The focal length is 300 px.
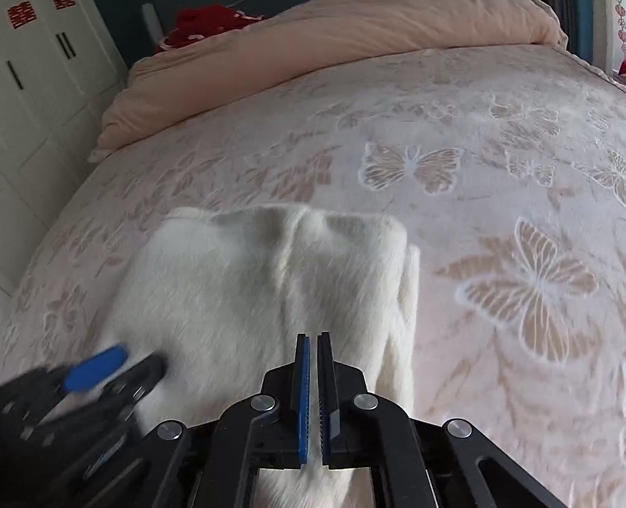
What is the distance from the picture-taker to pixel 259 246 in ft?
0.669

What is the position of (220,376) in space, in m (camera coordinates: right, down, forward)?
(-0.052, 0.068, 0.151)

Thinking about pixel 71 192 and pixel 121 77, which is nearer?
pixel 71 192

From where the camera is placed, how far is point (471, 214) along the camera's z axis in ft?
0.842

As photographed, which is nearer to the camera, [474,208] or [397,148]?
[474,208]

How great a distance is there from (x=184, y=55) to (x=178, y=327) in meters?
1.098

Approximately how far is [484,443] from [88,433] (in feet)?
0.468

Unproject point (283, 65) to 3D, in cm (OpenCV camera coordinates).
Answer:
(-7.7, -50.5, 68.2)

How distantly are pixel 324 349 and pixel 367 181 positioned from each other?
0.252 m

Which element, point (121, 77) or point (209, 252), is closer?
point (209, 252)

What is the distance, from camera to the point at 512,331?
6.92 inches

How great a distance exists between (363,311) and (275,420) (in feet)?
0.293

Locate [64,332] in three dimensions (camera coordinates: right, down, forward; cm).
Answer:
(-36.2, 10.7, 31.0)

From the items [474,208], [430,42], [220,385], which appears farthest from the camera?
[430,42]

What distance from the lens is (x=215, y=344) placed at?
0.539ft

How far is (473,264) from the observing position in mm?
222

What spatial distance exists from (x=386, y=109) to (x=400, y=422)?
1.595 feet

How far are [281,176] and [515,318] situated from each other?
1.030 feet

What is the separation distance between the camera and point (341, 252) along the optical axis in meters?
0.181

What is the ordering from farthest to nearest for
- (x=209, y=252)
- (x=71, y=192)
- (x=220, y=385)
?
(x=71, y=192), (x=209, y=252), (x=220, y=385)

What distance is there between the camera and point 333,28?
65.0cm

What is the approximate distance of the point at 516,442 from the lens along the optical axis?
12.6 cm

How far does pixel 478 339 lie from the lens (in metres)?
0.181
